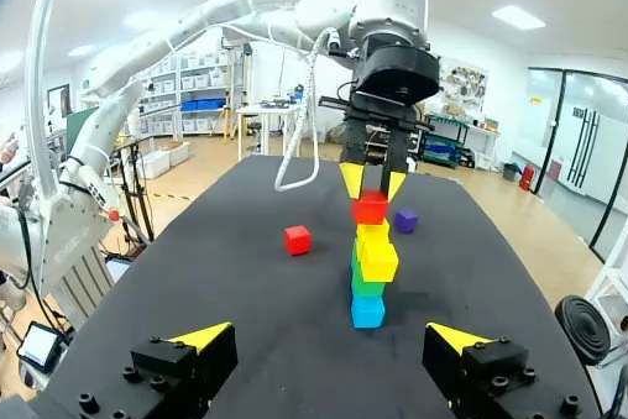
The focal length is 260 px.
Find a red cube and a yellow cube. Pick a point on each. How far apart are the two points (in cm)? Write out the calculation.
Red cube: at (371, 208), depth ≈ 27.5 cm
Yellow cube: at (378, 262), depth ≈ 25.3 cm
Gap across the image ≈ 5.6 cm
Depth gap = 27.5 − 25.3 = 2.2 cm
Straight-line distance = √(gap across the image² + depth gap²) = √(5.6² + 2.2²) = 6.0 cm
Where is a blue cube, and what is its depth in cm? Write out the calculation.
Pixel: (369, 309)
Edge pixels: (351, 312), (385, 312)
Apparent size = 385 − 351 = 34 px
Real size ≈ 3.7 cm
Distance from the camera = focal length × real size / apparent size = 260 × 3.7 / 34 = 28.3 cm
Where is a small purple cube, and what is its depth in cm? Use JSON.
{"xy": [407, 220], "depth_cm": 46.0}
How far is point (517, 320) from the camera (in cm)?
30.0
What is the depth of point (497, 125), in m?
3.920
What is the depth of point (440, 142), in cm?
378.8
